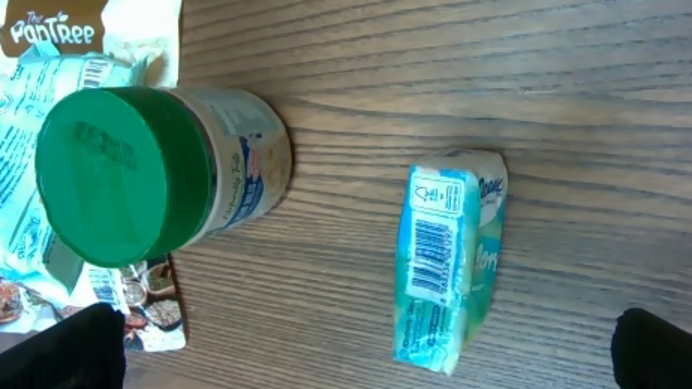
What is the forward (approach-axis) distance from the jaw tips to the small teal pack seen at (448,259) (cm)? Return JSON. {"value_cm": 6.3}
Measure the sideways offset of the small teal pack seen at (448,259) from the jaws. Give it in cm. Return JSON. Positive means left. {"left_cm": -2.3}
